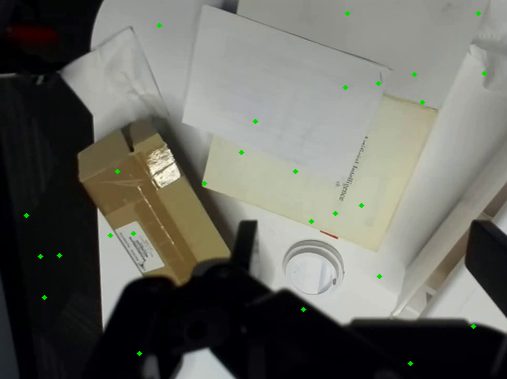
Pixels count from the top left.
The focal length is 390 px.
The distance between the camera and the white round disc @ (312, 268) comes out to 21 in.
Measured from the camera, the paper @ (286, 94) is 17 in away.
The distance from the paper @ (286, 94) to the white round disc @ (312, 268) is 9 in.
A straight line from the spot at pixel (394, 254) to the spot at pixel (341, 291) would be 4 in long.
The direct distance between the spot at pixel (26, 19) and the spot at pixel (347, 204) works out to 20 in.
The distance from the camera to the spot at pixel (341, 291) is 21 in.
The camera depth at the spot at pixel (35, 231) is 66 in.
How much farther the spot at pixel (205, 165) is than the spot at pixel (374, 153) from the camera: 4 in.
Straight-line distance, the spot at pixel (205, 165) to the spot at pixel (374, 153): 9 in.
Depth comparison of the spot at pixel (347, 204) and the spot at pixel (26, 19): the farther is the spot at pixel (26, 19).
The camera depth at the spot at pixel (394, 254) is 19 in.
